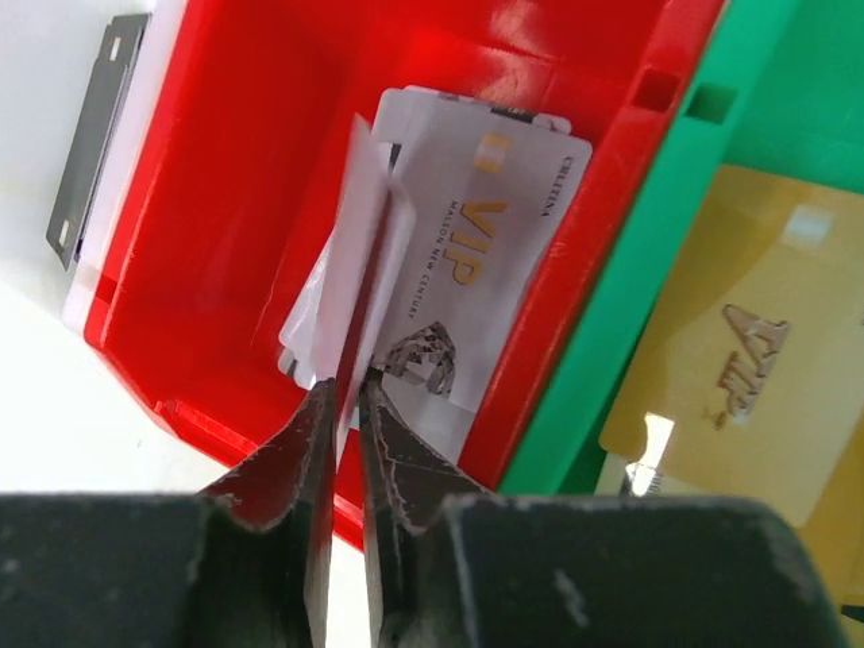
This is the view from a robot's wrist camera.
> Estimate the left/right move needed to align the gripper with the gold card near 798,277. Roughly is fine. Reply in plain English.
Taken left-right from the claw, the gold card near 798,277 is located 5 inches right.
> How much does the wrist need to advance for the fingertips to be even with the gold card near 798,277? Roughly is fine. Reply in plain English.
Along where the gripper points, the separation between its tips and the gold card near 798,277 is 1 inch.
